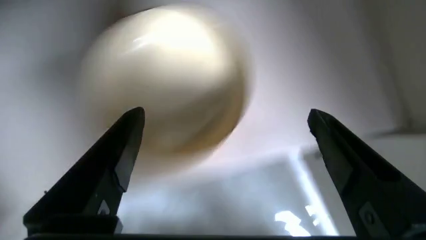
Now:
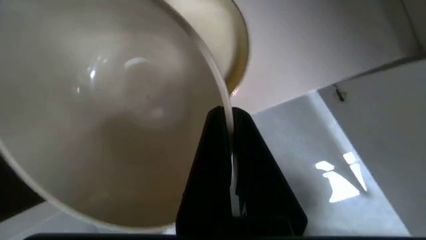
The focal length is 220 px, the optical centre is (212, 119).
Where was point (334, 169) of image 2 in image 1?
[300, 223]
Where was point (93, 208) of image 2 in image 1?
out of view
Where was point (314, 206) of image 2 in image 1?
out of view
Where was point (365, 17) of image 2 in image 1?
[360, 80]
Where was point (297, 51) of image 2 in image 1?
[292, 101]
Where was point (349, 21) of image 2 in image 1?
[346, 80]
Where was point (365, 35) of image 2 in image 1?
[359, 98]
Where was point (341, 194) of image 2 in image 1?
out of view
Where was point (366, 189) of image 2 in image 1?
out of view
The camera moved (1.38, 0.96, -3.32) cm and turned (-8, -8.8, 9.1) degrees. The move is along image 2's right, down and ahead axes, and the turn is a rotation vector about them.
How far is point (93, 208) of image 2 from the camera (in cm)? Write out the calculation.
Same point in image 1: out of view, so can't triangulate
Depth: about 16.8 cm
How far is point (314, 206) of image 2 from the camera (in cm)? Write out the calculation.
Same point in image 1: out of view, so can't triangulate
Depth: about 62.8 cm
